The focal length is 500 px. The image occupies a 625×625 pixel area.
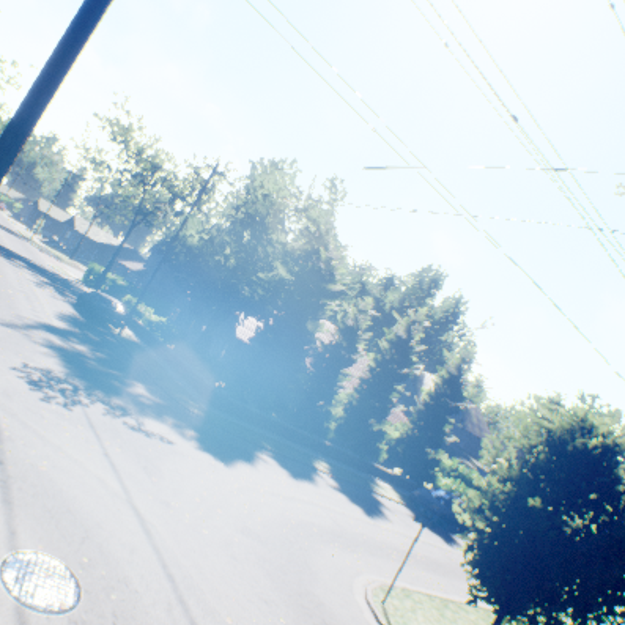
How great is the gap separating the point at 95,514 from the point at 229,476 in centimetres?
705

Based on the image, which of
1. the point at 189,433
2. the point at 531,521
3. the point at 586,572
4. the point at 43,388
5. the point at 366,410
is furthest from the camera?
the point at 366,410

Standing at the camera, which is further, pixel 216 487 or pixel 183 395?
pixel 183 395

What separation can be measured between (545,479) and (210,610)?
6.89 m

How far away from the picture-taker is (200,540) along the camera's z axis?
10.3 metres

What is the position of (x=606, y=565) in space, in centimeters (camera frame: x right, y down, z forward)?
(494, 433, 964)

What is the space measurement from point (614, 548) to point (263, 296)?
24.1m

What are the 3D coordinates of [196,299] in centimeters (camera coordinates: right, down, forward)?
(-740, -81, 3066)

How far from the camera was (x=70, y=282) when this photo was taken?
137ft

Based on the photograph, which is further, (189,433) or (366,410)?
(366,410)

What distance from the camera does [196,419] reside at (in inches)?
792

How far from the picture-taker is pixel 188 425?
1844 centimetres

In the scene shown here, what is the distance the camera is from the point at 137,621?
22.5 ft

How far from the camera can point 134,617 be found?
6.89 m

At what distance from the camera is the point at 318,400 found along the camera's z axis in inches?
1192

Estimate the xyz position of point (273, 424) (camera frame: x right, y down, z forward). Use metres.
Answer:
(-2.26, 5.88, 26.91)

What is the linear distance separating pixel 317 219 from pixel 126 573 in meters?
28.5

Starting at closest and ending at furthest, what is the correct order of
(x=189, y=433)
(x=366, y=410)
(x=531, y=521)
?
(x=531, y=521), (x=189, y=433), (x=366, y=410)

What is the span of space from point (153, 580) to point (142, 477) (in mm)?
3844

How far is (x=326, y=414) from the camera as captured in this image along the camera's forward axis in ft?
96.0

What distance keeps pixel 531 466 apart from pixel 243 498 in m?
7.49

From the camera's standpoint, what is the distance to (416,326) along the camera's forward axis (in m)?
33.6

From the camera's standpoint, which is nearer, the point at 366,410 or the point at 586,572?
the point at 586,572
